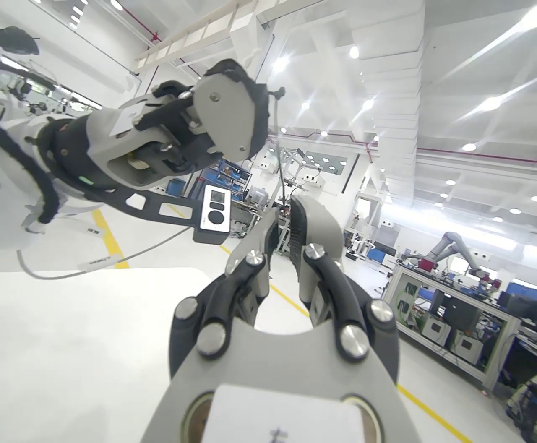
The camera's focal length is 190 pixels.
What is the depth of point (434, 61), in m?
3.244
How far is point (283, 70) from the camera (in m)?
5.051
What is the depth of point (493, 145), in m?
4.071
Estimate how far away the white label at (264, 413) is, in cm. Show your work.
True span ≈ 3.5 cm
Edges: (209, 413), (360, 413)
Apparent span = 360 - 209 = 151 px
Distance from the camera = focal length × true span / apparent span = 190 × 3.5 / 151 = 4.4 cm
